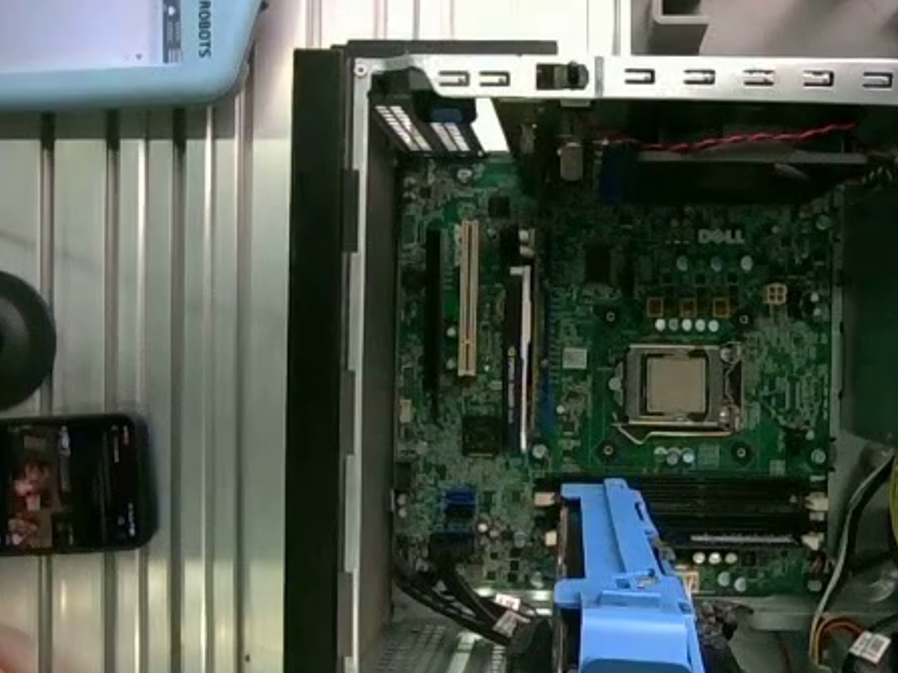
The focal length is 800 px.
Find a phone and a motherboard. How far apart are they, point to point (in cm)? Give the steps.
Phone: at (45, 485), depth ≈ 45.5 cm
Motherboard: at (591, 334), depth ≈ 44.6 cm
Offset in the image plane ≈ 32.7 cm
Depth offset = 45.5 − 44.6 = 0.9 cm
Straight-line distance = √(offset in the image plane² + depth offset²) = √(32.7² + 0.9²) = 32.7 cm
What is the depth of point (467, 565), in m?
0.443
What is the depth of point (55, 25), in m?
0.437
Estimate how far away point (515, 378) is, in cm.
37.5
